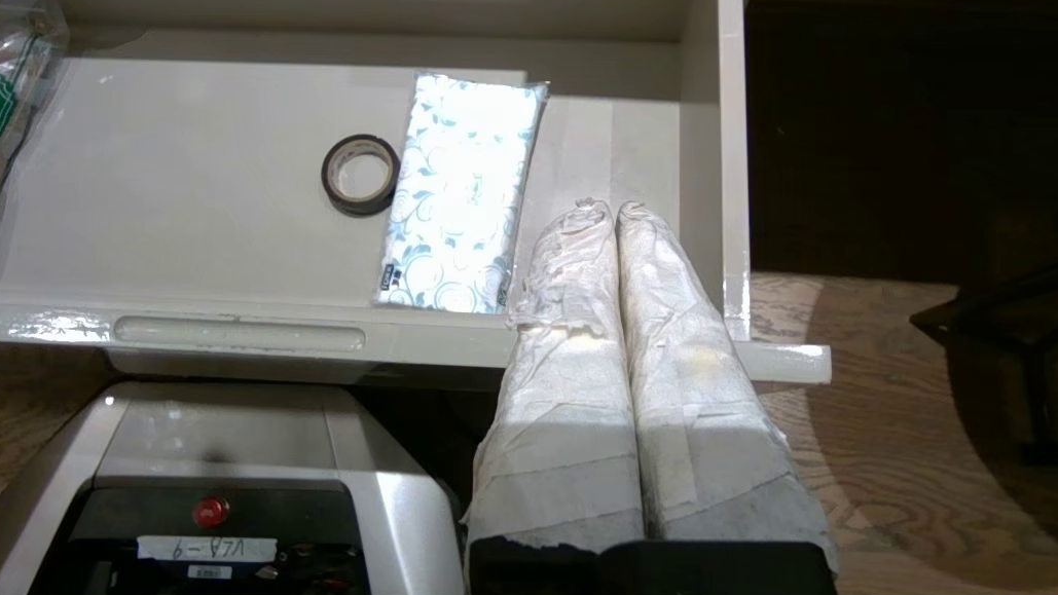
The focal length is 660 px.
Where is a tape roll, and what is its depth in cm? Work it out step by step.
Position in the image: (358, 146)
Edge pixels: (349, 215), (368, 135)
Apparent span = sqrt((368 - 349)**2 + (215 - 135)**2) = 82 px
True span ~ 7.0 cm
Depth = focal length * true span / apparent span = 660 * 7.0 / 82 = 56.3 cm
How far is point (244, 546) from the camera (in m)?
0.611
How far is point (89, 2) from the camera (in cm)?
55.4
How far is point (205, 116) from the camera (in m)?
0.566
